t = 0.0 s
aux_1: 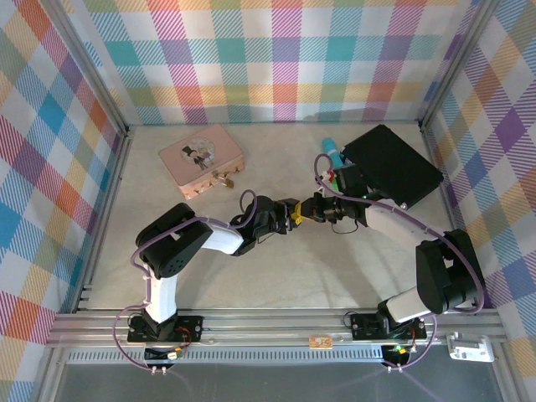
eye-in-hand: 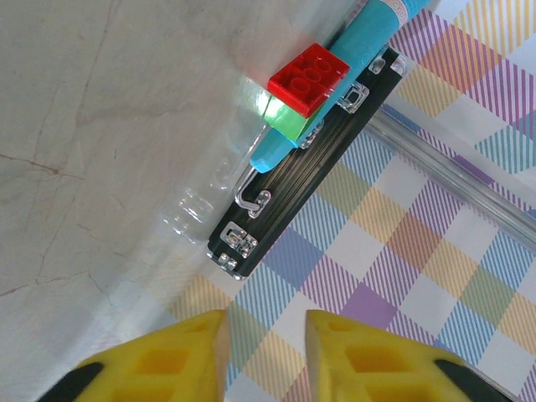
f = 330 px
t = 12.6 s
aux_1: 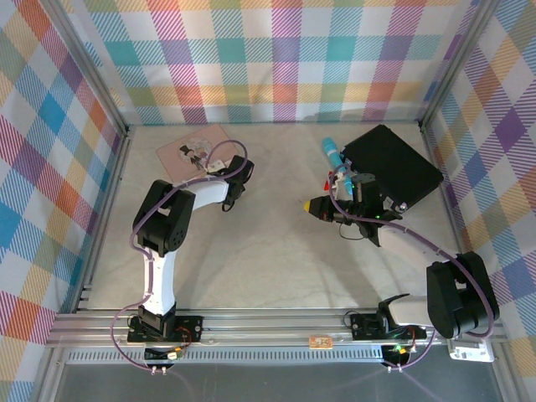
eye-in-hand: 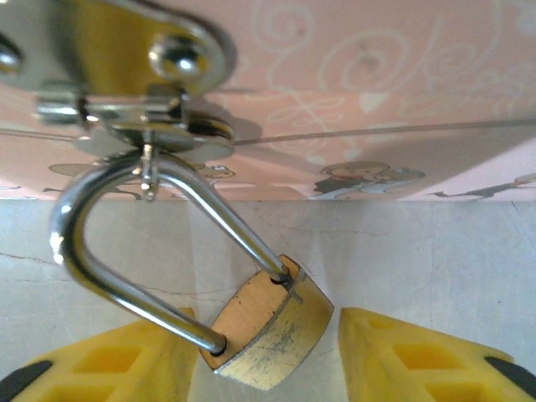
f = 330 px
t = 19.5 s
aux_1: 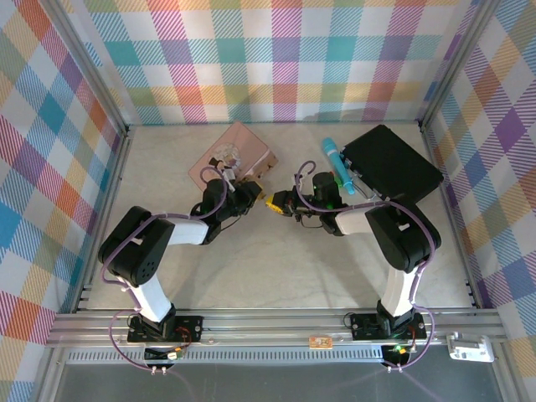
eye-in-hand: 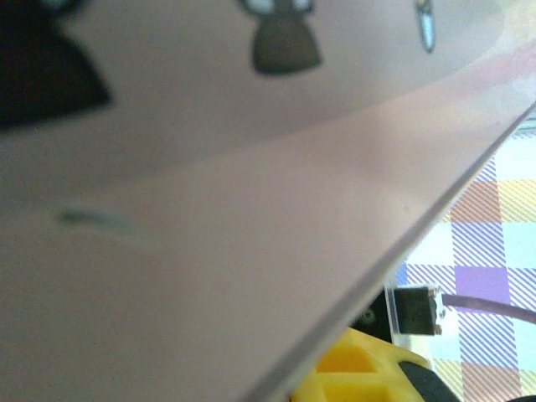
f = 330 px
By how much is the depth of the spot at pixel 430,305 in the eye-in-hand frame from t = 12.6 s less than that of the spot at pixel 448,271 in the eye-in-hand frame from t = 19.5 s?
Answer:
55.5 centimeters.
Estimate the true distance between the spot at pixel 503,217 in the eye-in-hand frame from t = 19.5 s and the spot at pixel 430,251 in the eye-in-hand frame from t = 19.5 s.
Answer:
15.3 centimeters.
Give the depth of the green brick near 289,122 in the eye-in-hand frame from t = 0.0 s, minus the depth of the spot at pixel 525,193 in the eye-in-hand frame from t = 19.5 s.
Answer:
-40.4 centimeters.
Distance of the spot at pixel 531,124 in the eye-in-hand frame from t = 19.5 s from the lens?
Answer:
66.0 centimeters.
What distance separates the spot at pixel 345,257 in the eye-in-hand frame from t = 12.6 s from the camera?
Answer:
10.3 centimeters.
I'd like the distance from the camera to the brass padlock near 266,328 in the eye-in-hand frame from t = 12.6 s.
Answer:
7.3 centimeters.
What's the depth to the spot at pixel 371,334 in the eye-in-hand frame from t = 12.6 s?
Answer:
7.3 centimeters.
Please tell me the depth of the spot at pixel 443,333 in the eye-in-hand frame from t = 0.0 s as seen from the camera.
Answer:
62.6 centimeters.
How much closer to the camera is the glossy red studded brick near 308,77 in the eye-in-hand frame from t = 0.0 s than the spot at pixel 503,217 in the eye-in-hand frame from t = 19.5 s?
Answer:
42.1 centimeters.
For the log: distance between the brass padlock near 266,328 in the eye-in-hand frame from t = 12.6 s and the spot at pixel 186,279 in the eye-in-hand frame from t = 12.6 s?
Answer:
3.5 centimeters.
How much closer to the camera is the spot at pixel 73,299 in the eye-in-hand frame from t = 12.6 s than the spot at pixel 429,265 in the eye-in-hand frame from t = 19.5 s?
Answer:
57.7 centimeters.
